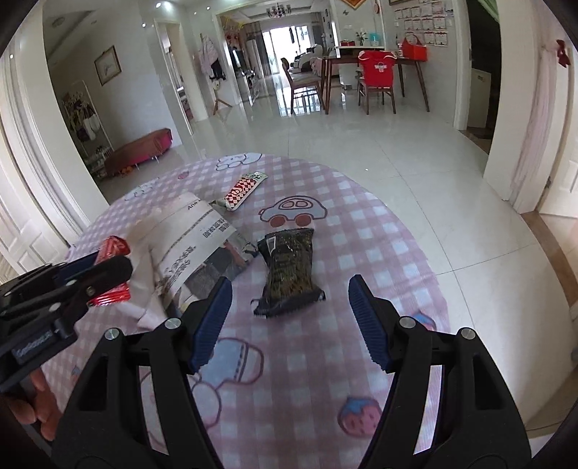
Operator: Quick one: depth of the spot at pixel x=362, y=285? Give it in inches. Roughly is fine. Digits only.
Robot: 4
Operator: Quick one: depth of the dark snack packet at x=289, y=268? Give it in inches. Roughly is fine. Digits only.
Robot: 6
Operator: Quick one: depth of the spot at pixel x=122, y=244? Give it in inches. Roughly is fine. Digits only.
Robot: 5
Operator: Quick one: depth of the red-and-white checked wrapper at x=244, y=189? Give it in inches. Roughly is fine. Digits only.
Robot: 10
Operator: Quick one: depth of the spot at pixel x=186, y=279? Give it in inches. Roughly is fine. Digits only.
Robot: 6
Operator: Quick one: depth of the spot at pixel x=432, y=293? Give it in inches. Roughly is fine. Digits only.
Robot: 5
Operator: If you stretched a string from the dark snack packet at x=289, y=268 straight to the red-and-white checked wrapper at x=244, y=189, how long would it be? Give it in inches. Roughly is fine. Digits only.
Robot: 5
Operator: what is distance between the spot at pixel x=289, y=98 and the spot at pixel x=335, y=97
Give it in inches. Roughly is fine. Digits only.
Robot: 31
